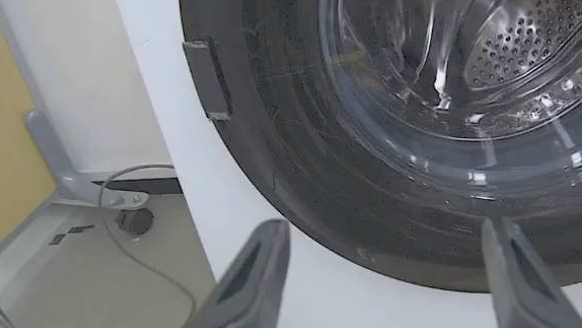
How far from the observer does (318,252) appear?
514 mm

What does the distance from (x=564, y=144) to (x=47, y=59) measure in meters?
0.99

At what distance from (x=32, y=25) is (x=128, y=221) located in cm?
40.8

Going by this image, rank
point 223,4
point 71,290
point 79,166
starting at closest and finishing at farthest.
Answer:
point 223,4 → point 71,290 → point 79,166

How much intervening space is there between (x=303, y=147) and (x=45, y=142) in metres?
0.83

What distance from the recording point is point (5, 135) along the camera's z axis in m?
1.03

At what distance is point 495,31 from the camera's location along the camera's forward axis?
423mm

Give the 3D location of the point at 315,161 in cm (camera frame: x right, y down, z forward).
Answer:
(2.1, -0.1, 43.8)

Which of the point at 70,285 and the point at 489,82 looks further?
the point at 70,285

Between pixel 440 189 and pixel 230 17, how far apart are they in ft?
0.77

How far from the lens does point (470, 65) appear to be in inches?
17.33

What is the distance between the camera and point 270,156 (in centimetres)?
43.3

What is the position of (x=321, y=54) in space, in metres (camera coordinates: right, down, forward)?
(0.025, -0.091, 0.426)

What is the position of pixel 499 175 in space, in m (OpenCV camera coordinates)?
(0.199, 0.010, 0.454)

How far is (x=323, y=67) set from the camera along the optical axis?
16.97 inches

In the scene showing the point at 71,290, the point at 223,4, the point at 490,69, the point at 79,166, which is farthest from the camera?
the point at 79,166

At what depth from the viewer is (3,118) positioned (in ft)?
3.39

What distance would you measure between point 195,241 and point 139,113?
11.57 inches

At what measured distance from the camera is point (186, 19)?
15.17 inches

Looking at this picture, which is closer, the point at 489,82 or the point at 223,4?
the point at 223,4

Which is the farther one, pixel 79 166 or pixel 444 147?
pixel 79 166

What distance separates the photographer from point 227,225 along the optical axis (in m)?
0.52

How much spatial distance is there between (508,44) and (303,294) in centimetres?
33.7
